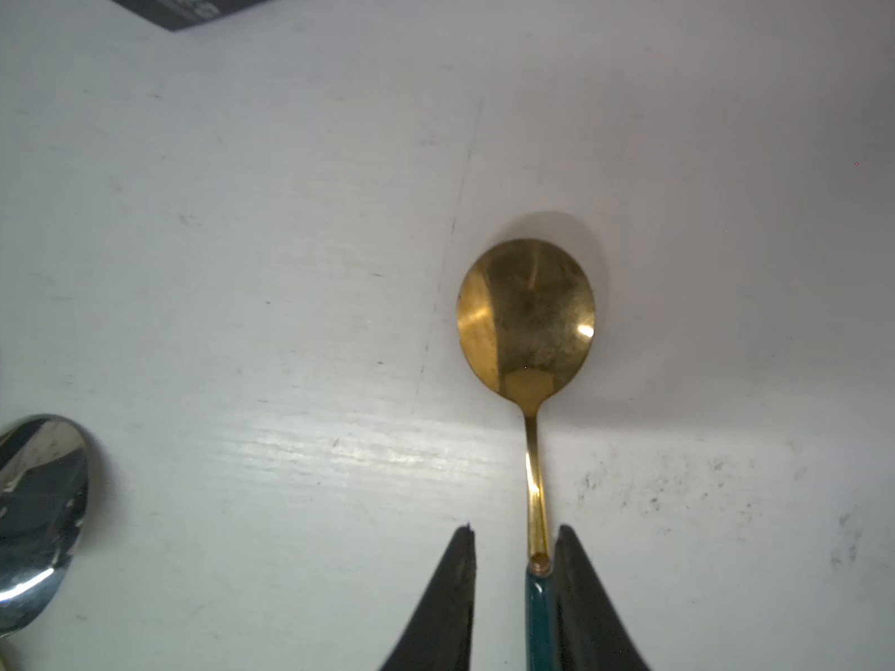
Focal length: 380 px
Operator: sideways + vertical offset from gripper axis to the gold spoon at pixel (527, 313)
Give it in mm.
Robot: It's 6 millimeters to the right and 46 millimeters up.
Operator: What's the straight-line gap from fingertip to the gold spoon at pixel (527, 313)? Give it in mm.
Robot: 57 millimeters from the fingertips.
